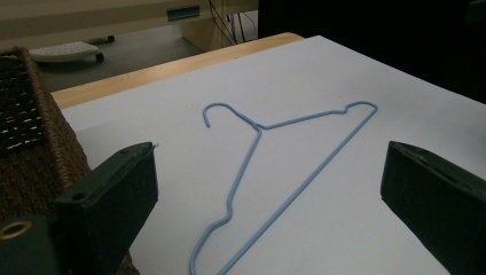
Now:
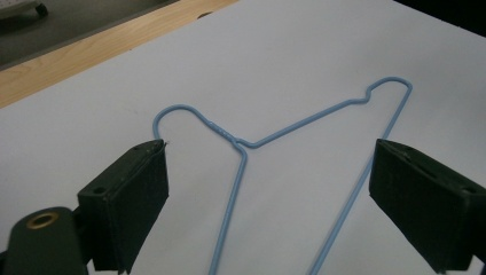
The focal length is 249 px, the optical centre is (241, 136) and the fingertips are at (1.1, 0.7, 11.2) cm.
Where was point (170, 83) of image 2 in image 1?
[214, 91]
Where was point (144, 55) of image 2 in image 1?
[198, 75]
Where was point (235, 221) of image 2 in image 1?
[249, 168]
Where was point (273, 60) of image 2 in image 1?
[283, 84]
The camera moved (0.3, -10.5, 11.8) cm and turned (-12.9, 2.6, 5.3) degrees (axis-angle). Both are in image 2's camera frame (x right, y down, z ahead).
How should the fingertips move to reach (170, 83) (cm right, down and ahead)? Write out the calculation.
In image 1: (214, 91)
Lens distortion: small
Corrected for the turn = (214, 91) rotated by (12.9, -2.6, -5.3) degrees = (193, 33)
Shift in y = 33 - 83 = -50 px
Pixels from centre = 33 - 136 = -103 px
Depth = (focal length * move down - pixels from centre * move ahead) / shift = (249 * (-10.5) - (-103) * 11.8) / (-50) = (-2614.5 - (-1215.4)) / (-50) = -1399.1 / (-50) = 28.0 cm
Right of the camera: about -8.1 cm
Down from the camera: about -6.1 cm
Offset = (right, down, depth) - fingertips = (-8.1, -6.1, 28.0) - (1.1, 0.7, 11.2) = (-9.2, -6.8, 16.8) cm
Between the fingers? no
